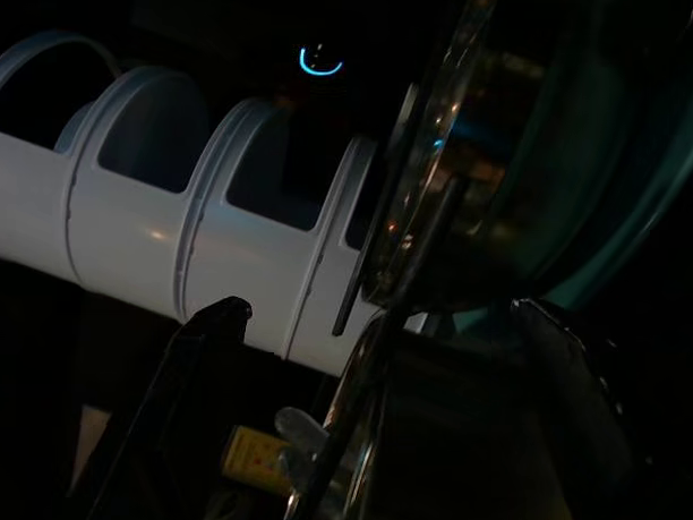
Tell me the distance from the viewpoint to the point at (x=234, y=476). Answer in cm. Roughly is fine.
60
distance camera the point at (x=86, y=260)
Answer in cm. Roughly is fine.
40
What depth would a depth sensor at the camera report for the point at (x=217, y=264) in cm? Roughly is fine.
39
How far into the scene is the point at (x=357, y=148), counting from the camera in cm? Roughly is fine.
44
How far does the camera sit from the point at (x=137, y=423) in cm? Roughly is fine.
7
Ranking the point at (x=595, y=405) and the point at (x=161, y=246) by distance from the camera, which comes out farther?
point at (x=161, y=246)
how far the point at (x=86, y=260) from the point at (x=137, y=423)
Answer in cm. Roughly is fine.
39
